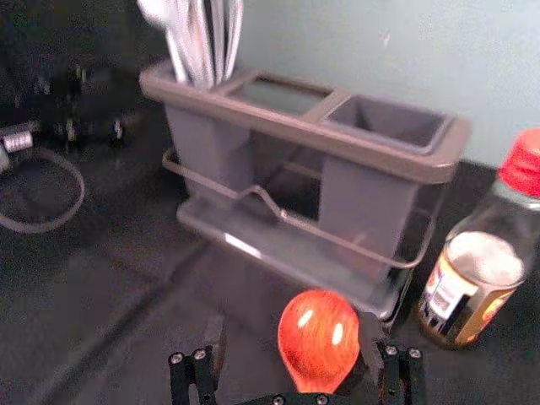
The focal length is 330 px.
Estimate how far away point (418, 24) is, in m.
0.631
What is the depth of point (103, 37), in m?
0.728
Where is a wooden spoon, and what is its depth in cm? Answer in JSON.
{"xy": [317, 331], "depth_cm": 25.4}
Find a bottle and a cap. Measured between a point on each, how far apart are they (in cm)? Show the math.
Bottle: at (488, 255), depth ≈ 19.3 cm
Cap: at (520, 170), depth ≈ 16.2 cm
Difference across the image ≈ 4.7 cm
Depth difference = 19.3 - 16.2 = 3.1 cm
Distance = √(difference across the image² + depth difference²) = √(4.7² + 3.1²) = 5.6 cm
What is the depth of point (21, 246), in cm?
34.8
